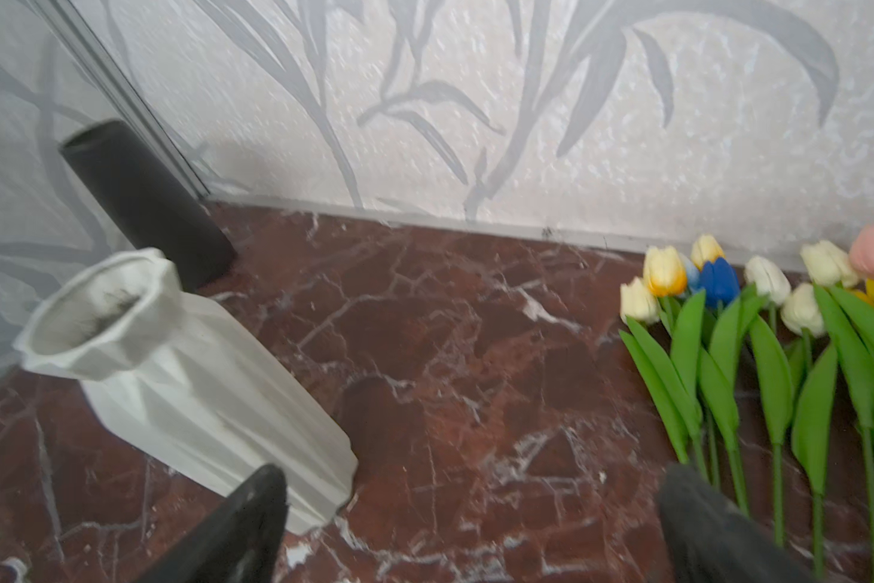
(1) Determine the axial distance between the fingertips and the flowers at pixel [780, 363]. Measure in m. Digits only.
Solution: 0.189
(2) Should you shift left or right to be lined up with the flowers at pixel [780, 363]?
Solution: right
